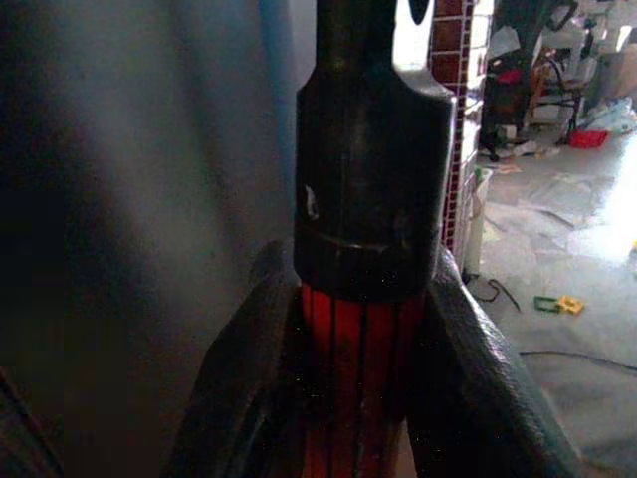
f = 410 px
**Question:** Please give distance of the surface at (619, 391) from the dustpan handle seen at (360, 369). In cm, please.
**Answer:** about 123.0 centimeters

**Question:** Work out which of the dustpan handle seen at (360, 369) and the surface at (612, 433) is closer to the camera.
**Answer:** the dustpan handle seen at (360, 369)

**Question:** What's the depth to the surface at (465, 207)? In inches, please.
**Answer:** about 33.9 inches

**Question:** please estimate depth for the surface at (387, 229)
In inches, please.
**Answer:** about 2.3 inches

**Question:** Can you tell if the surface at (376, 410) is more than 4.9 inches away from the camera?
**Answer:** no

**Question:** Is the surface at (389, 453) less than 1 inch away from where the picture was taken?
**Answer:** no

